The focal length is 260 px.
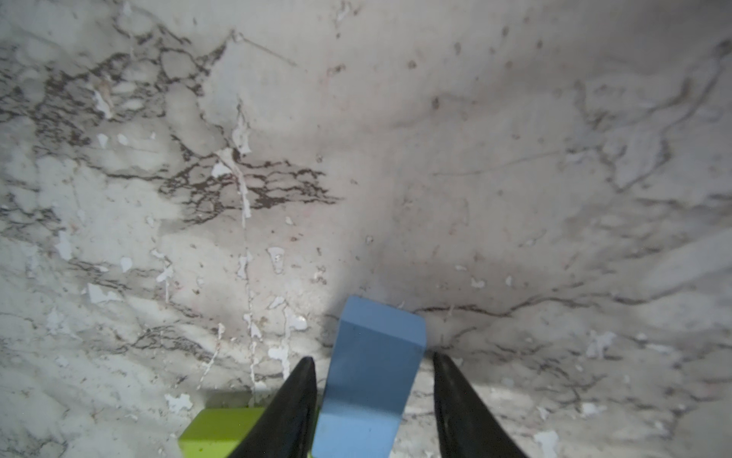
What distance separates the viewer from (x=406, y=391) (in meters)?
0.08

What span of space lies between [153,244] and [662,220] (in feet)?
0.58

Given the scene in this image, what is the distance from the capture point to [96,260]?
0.362 ft

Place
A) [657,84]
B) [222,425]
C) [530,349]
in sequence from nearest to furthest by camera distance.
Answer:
1. [657,84]
2. [530,349]
3. [222,425]

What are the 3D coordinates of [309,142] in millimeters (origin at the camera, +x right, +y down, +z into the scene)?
(-19, -26, 85)

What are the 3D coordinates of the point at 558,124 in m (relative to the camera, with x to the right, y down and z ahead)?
(0.054, -0.027, 0.073)

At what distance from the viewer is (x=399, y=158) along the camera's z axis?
0.268 ft

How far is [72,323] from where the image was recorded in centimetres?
12.2

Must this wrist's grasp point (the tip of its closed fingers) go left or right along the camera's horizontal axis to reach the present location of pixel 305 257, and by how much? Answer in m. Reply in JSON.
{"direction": "left", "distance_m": 0.024}

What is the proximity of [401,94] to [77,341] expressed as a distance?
0.18m

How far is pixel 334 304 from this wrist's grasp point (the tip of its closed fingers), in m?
0.03

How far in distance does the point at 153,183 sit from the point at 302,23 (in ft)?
0.25

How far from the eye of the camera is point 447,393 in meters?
0.08

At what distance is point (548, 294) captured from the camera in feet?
0.28

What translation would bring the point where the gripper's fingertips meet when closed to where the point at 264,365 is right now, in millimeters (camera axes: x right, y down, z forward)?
(-45, 5, 16)

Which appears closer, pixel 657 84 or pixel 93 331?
pixel 657 84

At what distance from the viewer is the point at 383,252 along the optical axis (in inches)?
3.55

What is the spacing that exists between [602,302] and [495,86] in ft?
0.24

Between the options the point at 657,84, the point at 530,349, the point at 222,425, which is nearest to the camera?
the point at 657,84

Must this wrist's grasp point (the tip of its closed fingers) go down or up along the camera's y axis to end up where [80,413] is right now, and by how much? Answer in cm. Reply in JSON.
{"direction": "down", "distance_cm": 4.4}

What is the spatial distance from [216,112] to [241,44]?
0.071 feet

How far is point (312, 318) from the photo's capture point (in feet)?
0.33

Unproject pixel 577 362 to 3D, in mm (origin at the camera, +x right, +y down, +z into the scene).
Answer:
(73, 44, 89)

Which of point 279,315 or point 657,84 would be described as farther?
point 279,315

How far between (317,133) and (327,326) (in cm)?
6.7

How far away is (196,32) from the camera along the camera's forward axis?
0.268ft

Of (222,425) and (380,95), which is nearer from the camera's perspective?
(380,95)
